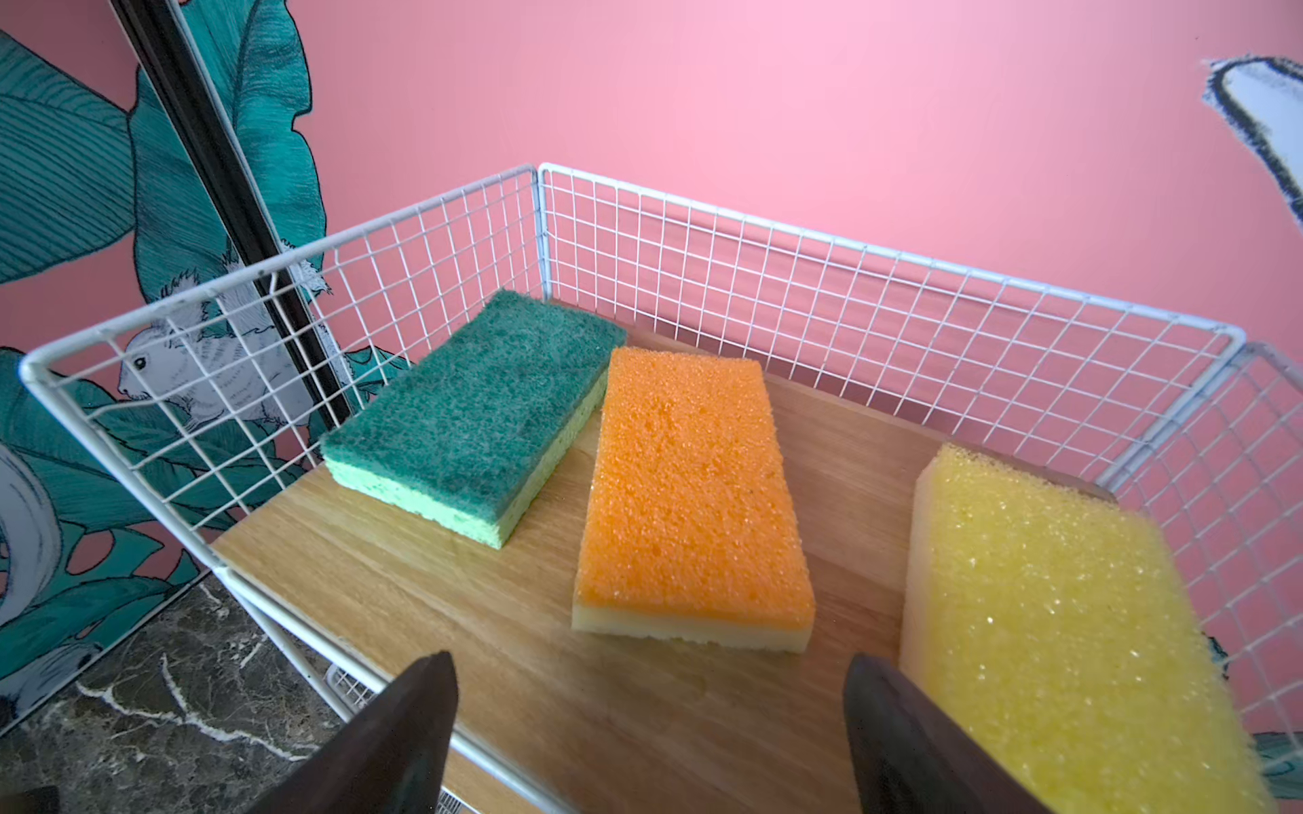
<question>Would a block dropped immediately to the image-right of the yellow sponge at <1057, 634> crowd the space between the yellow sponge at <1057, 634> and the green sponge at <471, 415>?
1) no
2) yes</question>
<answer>1</answer>
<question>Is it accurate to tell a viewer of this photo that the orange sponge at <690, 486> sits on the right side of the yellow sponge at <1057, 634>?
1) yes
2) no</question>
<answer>2</answer>
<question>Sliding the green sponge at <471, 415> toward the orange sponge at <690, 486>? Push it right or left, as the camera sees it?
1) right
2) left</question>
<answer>1</answer>
